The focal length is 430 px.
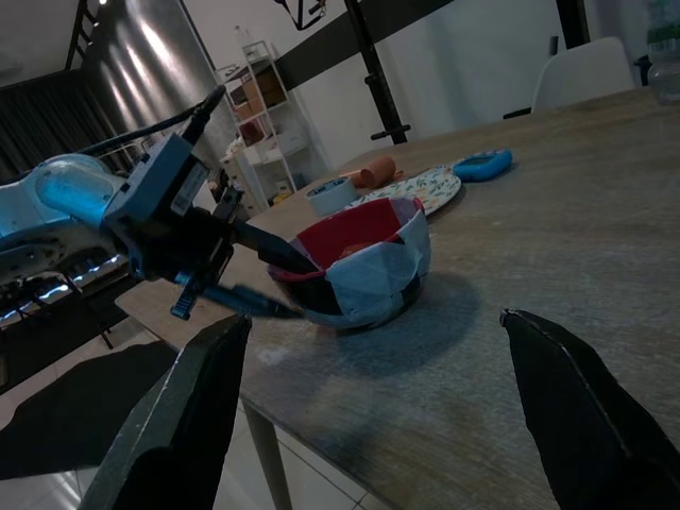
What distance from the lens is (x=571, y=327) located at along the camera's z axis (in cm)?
23.2

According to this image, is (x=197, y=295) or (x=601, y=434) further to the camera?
(x=197, y=295)

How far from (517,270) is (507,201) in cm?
14.2

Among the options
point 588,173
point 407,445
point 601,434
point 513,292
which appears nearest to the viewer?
point 601,434

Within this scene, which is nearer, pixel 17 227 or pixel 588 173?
pixel 17 227

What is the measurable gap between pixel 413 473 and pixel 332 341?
0.135m

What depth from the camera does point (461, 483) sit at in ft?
0.578

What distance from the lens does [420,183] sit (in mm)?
581

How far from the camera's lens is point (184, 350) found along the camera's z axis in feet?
0.275

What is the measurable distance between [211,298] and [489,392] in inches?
7.33

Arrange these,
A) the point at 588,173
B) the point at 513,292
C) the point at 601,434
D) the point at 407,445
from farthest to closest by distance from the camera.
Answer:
the point at 588,173 → the point at 513,292 → the point at 407,445 → the point at 601,434

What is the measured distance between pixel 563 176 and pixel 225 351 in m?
0.423

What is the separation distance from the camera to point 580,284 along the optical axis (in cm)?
26.3

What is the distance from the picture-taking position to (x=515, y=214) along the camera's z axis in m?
0.389

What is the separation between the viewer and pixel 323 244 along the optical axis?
364 millimetres

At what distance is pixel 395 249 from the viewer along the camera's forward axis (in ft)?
0.891

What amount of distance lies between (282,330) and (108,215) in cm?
16.6

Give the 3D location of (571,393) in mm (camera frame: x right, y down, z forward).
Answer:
(41, 26, 77)

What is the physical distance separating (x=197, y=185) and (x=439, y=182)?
1.182 ft

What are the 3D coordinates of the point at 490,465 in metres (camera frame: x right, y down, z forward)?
(0.062, 0.090, 0.179)

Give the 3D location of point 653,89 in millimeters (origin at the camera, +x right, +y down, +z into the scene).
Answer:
(352, -181, 483)

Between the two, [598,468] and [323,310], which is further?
[323,310]

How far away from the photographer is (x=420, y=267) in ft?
0.951
